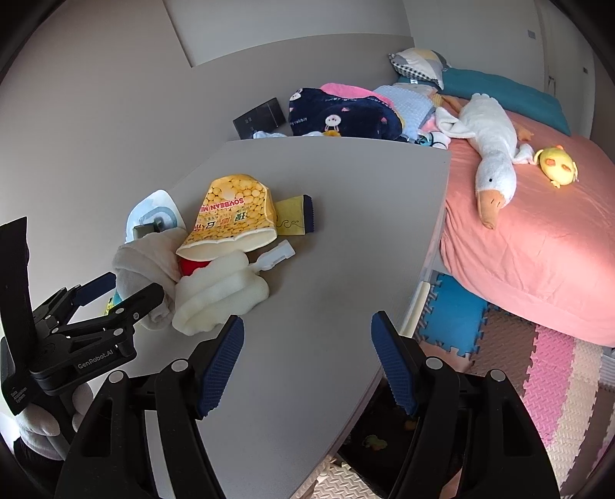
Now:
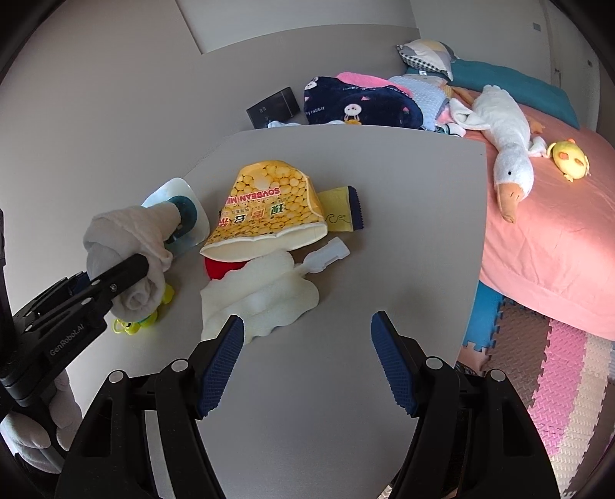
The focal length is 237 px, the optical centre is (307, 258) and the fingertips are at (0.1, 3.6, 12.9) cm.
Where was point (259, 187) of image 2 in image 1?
[226, 198]
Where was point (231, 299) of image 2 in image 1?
[196, 291]
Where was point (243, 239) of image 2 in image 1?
[209, 242]
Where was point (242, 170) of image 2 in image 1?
[212, 183]
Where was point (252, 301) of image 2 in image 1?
[211, 292]
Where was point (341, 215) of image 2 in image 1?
[294, 221]
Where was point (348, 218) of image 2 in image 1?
[301, 223]
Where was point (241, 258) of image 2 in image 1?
[207, 258]
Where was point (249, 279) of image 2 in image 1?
[211, 275]
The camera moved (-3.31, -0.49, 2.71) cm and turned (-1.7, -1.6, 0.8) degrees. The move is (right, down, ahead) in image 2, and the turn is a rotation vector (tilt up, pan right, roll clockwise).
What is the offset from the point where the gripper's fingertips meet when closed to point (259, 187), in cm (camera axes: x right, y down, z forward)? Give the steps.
In image 1: (226, 198)
Lens distortion: too large to triangulate
Depth by eye ≈ 18.8 cm
Right of the camera ≈ -4.0 cm
Down from the camera ≈ -5.9 cm
Offset = (right, down, depth) - fingertips = (-4.0, -5.9, 18.8) - (0.1, 3.6, 12.9) = (-4.1, -9.5, 5.9) cm
Between the fingers? no
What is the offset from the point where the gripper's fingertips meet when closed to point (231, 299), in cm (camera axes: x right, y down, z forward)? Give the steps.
In image 1: (196, 291)
Lens distortion: too large to triangulate
Depth by eye ≈ 14.8 cm
Right of the camera ≈ -4.9 cm
Down from the camera ≈ 2.7 cm
Offset = (right, down, depth) - fingertips = (-4.9, 2.7, 14.8) - (0.1, 3.6, 12.9) = (-5.0, -0.9, 1.9) cm
Between the fingers? no
